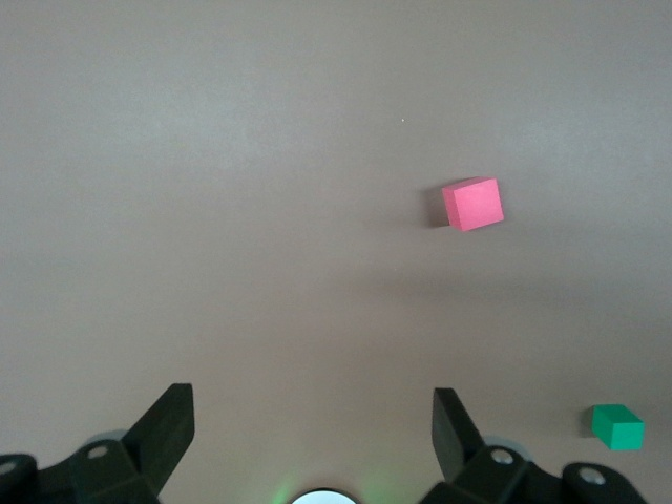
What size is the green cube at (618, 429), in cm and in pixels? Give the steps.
True size ≈ 7.1 cm
Edge pixels: (618, 404), (618, 449)
Size in the image = 449 - 404 = 45 px
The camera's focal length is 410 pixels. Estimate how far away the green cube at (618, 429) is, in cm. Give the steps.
Depth = focal length · true size / size in the image = 410 · 7.1 / 45 = 64.7 cm
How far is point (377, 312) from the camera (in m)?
0.65
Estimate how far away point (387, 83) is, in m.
0.57
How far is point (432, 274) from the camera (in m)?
0.64
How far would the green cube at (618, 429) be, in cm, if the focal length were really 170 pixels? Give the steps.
Depth = focal length · true size / size in the image = 170 · 7.1 / 45 = 26.8 cm
